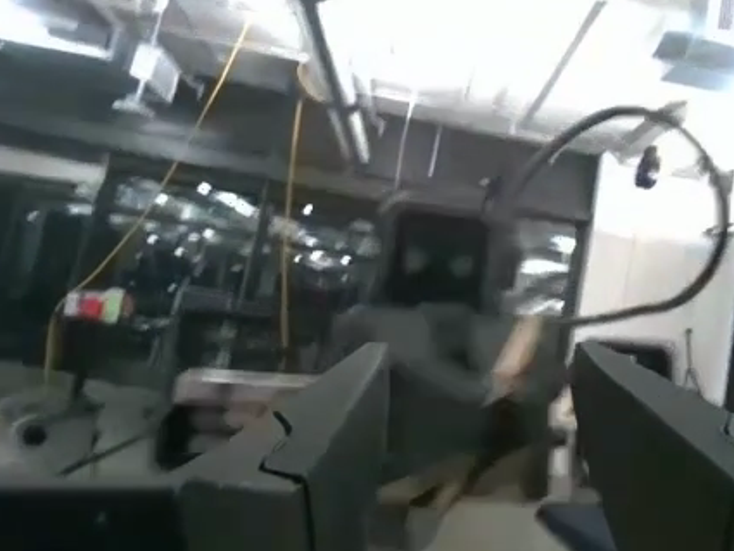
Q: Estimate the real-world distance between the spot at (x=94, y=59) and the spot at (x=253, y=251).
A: From the spot at (x=94, y=59) to the spot at (x=253, y=251) it is 1825 mm.
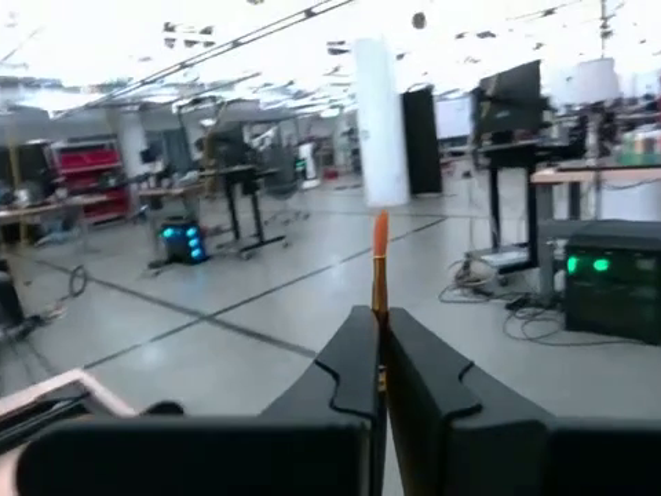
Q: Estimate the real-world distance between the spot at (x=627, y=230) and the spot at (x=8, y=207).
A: From the spot at (x=627, y=230) to the spot at (x=8, y=207) it is 6396 mm.
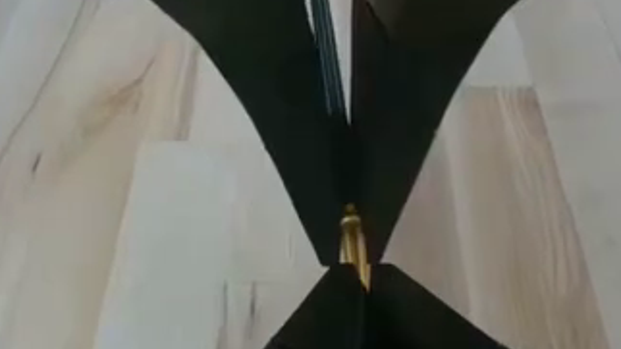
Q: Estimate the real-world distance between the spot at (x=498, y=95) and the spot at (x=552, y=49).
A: From the spot at (x=498, y=95) to the spot at (x=552, y=49) it is 42 mm.
